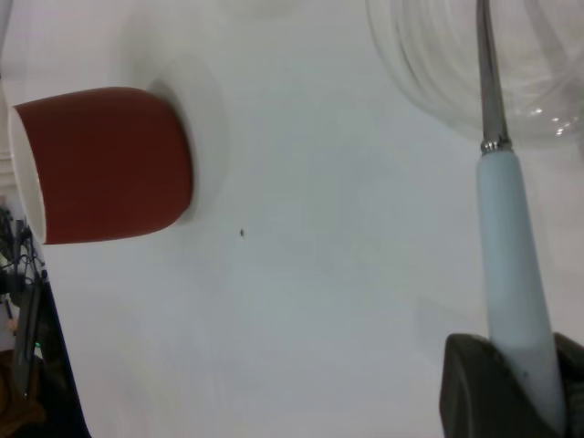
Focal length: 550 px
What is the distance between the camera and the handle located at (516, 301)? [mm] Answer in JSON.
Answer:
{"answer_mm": 107}
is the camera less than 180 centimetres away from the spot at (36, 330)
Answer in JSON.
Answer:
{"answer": true}
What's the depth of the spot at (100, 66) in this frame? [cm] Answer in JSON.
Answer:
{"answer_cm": 44.5}
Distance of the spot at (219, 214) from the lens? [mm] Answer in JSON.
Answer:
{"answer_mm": 327}
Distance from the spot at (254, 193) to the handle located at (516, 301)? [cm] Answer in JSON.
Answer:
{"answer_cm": 19.4}
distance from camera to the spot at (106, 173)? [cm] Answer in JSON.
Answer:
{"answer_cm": 31.0}
